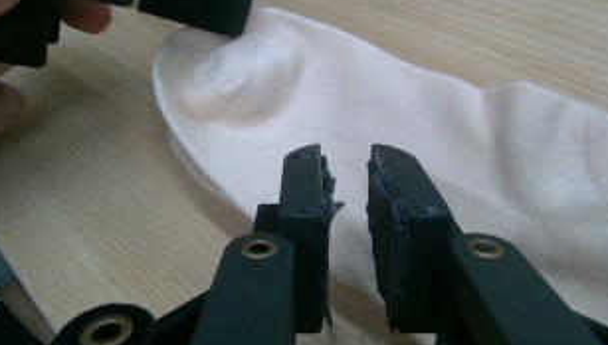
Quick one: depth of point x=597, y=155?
Close to 12.7 cm.

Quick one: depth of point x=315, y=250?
Close to 7.5 cm.

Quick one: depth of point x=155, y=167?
Close to 17.2 cm.

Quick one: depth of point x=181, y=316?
Close to 6.6 cm.

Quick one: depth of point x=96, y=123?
Close to 19.3 cm.

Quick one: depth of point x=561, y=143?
Close to 13.1 cm.

